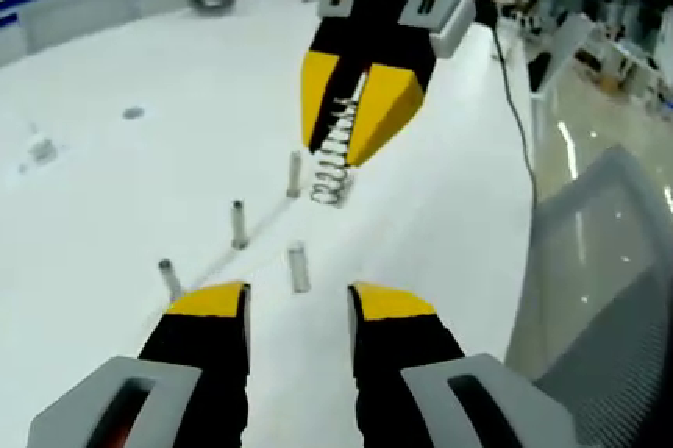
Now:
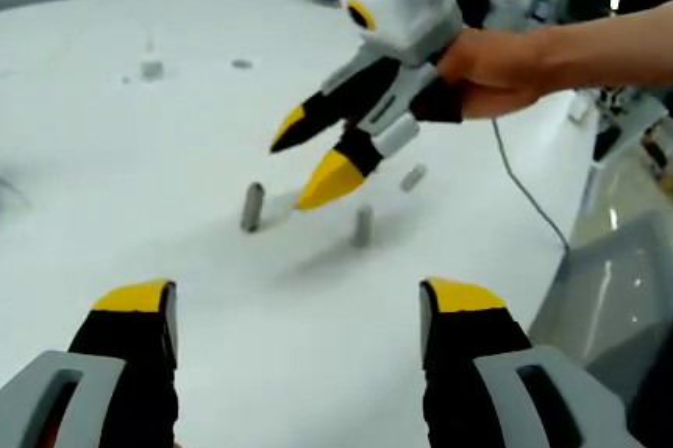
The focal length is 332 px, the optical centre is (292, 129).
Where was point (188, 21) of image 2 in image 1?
[74, 77]
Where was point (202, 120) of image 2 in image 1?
[102, 194]
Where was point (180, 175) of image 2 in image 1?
[94, 267]
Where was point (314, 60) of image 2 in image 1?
[209, 82]
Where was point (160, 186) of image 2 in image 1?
[78, 286]
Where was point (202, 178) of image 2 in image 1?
[116, 264]
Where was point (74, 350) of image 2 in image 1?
on the gripper
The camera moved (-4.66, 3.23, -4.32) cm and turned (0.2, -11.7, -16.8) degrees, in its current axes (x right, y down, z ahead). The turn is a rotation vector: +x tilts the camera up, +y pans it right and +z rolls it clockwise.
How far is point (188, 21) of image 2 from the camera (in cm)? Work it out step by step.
In image 1: (74, 77)
Lens distortion: too large to triangulate
Depth ≈ 73.2 cm
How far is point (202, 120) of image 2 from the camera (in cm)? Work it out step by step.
In image 1: (102, 194)
Lens distortion: too large to triangulate
Depth ≈ 43.0 cm
